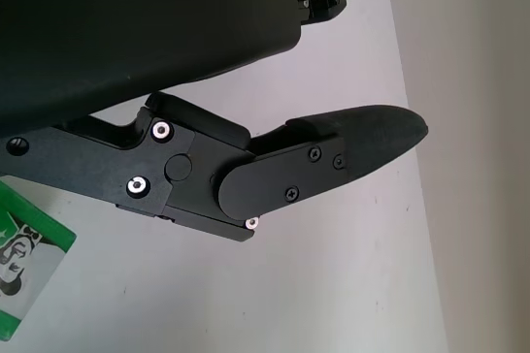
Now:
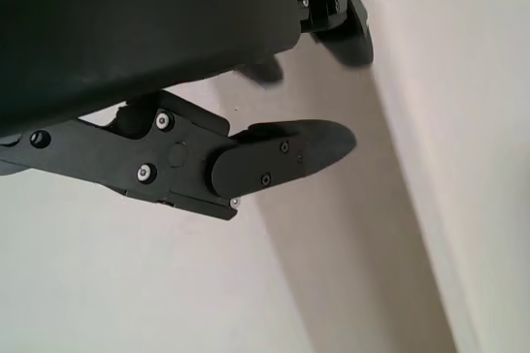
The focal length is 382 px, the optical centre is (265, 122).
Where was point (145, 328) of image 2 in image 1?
[293, 266]
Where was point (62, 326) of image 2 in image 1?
[218, 258]
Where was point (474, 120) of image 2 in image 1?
out of view
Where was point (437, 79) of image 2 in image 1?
out of view
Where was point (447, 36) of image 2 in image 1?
out of view
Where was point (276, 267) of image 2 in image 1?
[415, 209]
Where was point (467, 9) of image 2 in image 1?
out of view
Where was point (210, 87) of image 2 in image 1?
out of view
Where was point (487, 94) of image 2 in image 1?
out of view
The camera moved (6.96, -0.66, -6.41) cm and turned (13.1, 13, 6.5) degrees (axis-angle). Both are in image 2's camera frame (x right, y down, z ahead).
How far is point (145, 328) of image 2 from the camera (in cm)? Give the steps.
Same point in image 1: (293, 266)
Lens distortion: small
Without the rotation = (293, 266) rotated by (-13.1, -13, -6.5) degrees = (227, 379)
Parallax in x = 227 - 145 = 82 px
Pixels from centre = 227 - 265 = -38 px
Depth = (focal length × move right - pixels from centre × move ahead) / parallax = (382 × 6.96 - (-38) × (-6.41)) / 82 = (2658.72 - 243.58) / 82 = 2415.14 / 82 = 29.5 cm
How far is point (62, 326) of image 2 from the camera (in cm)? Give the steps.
Same point in image 1: (218, 258)
Lens distortion: small
Without the rotation = (218, 258) rotated by (-13.1, -13, -6.5) degrees = (138, 390)
Parallax in x = 138 - 62 = 76 px
Pixels from centre = 138 - 265 = -127 px
Depth = (focal length × move right - pixels from centre × move ahead) / parallax = (382 × 6.96 - (-127) × (-6.41)) / 76 = (2658.72 - 814.07) / 76 = 1844.65 / 76 = 24.3 cm
